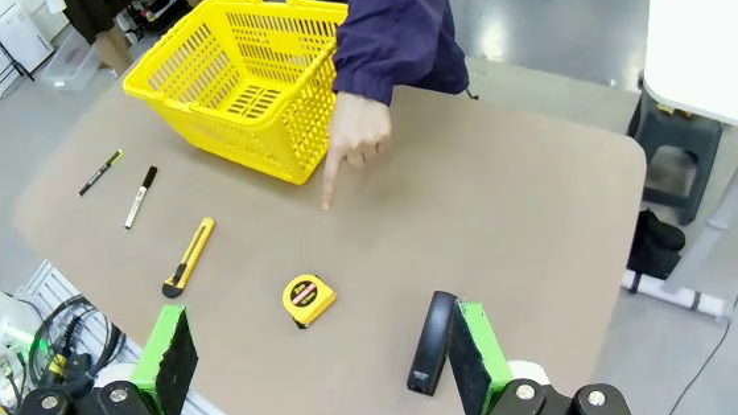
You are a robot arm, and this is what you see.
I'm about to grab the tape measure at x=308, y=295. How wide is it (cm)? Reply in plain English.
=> The tape measure at x=308, y=295 is approximately 6 centimetres in width.
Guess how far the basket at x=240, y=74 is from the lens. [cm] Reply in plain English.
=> Along the camera's viewing axis, the basket at x=240, y=74 is 95 centimetres out.
